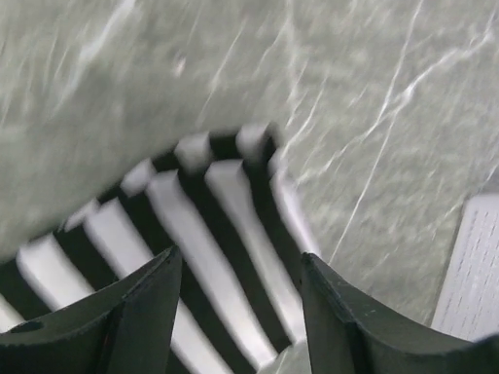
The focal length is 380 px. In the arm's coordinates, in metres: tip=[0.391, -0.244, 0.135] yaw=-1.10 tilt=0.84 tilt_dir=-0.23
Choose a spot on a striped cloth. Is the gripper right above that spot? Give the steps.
Striped cloth: at (214, 197)
Spot straight below the gripper: (158, 210)
Offset right in the picture ≈ 0.028 m
Offset up in the picture ≈ 0.007 m
Picture right, in the arm's axes = (cos(yaw), sin(yaw)) = (cos(-1.10), sin(-1.10)) = (0.454, -0.891)
Picture up, in the arm's axes = (-sin(yaw), cos(yaw)) = (0.891, 0.454)
Move = offset right * picture right + offset up * picture up = 0.028 * (0.454, -0.891) + 0.007 * (0.891, 0.454) = (0.019, -0.022) m
New position = tip + move = (0.391, -0.244) + (0.019, -0.022) = (0.410, -0.266) m
Length of the move = sqrt(0.019^2 + (-0.022)^2) = 0.029 m
Lined up (within 0.02 m)? 0.029 >= 0.02, so no
